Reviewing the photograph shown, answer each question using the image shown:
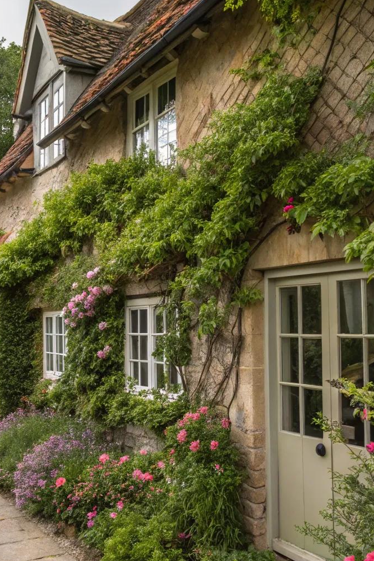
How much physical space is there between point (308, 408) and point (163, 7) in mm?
7151

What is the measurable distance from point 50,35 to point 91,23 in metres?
1.46

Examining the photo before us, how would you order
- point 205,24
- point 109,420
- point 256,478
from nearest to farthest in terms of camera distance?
point 256,478 → point 205,24 → point 109,420

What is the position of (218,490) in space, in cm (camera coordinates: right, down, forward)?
(26, 179, 465)

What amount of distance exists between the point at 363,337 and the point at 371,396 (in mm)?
998

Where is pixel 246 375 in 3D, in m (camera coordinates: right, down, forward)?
(0.54, 0.87, 5.02)

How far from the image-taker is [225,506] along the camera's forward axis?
4683 mm

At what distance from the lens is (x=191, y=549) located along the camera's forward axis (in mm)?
4655

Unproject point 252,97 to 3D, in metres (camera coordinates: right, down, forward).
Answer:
(0.64, -1.79, 5.35)

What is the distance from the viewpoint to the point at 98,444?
7239 mm

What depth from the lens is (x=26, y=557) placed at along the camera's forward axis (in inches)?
207

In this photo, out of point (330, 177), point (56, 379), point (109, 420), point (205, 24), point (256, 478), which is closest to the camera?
point (330, 177)

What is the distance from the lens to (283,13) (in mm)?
4675

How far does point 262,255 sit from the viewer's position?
16.1ft

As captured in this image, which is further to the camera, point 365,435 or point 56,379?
point 56,379

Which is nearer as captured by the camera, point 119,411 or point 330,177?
point 330,177

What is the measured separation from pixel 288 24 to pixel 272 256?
6.63ft

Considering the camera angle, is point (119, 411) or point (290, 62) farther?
point (119, 411)

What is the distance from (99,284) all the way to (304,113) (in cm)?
389

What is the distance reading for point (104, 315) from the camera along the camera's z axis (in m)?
7.58

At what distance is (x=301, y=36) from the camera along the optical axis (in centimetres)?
477

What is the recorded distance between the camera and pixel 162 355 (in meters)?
6.13

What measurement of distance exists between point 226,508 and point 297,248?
7.54 feet
